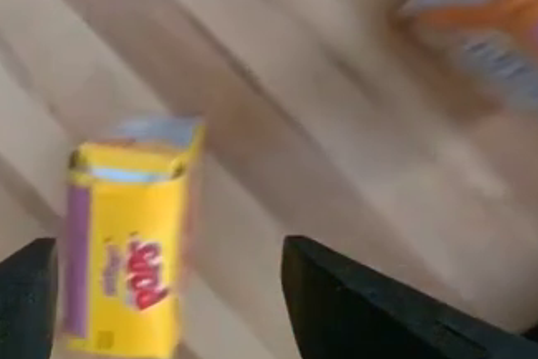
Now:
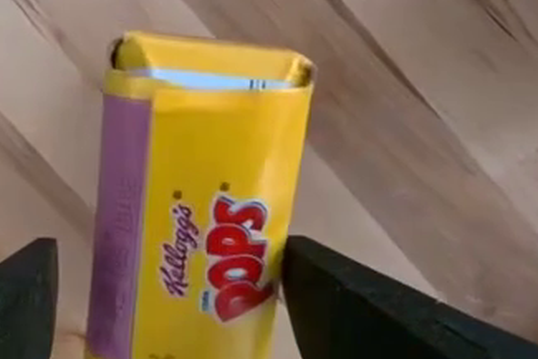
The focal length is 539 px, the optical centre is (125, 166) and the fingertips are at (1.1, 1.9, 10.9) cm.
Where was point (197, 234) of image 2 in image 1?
[120, 261]
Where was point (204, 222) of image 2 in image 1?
[124, 254]
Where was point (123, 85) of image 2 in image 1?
[76, 178]
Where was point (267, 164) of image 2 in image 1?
[159, 221]
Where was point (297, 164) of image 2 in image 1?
[177, 220]
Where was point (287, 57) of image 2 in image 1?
[169, 160]
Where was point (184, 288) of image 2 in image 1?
[115, 292]
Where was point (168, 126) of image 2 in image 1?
[100, 202]
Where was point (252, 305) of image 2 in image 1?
[156, 300]
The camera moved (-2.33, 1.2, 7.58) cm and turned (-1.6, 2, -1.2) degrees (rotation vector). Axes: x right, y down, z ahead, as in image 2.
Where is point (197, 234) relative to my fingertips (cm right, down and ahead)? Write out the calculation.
Same point in image 1: (120, 261)
Lens distortion: small
Without the rotation = (120, 261) rotated by (1.6, -2, 1.2) degrees = (99, 245)
Parallax in x = 99 - 197 = -98 px
Pixels from centre = 99 - 125 = -26 px
Depth = (focal length * move right - pixels from centre * move ahead) / parallax = (539 * (-2.33) - (-26) * 7.58) / (-98) = (-1255.87 - (-197.08)) / (-98) = -1058.79 / (-98) = 10.8 cm
Right of the camera = (x - centre x) * depth / focal length = (197 - 125) * 10.8 / 539 = 1.4 cm
Down from the camera = (y - centre y) * depth / focal length = (234 - 166) * 10.8 / 539 = 1.4 cm
From the fingertips = (right, down, depth) - fingertips = (1.4, 1.4, 10.8) - (1.1, 1.9, 10.9) = (0.3, -0.5, -0.1) cm
Between the fingers? yes
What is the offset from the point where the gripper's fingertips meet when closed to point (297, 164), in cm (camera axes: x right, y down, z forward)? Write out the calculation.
Same point in image 1: (177, 220)
Lens distortion: small
Without the rotation = (177, 220) rotated by (1.6, -2, 1.2) degrees = (157, 206)
Parallax in x = 157 - 297 = -140 px
Pixels from centre = 157 - 125 = 32 px
Depth = (focal length * move right - pixels from centre * move ahead) / parallax = (539 * (-2.33) - 32 * 7.58) / (-140) = (-1255.87 - 242.56) / (-140) = -1498.43 / (-140) = 10.7 cm
Right of the camera = (x - centre x) * depth / focal length = (297 - 125) * 10.7 / 539 = 3.4 cm
Down from the camera = (y - centre y) * depth / focal length = (164 - 166) * 10.7 / 539 = 0.0 cm
From the fingertips = (right, down, depth) - fingertips = (3.4, 0.0, 10.7) - (1.1, 1.9, 10.9) = (2.3, -1.9, -0.2) cm
Between the fingers? no
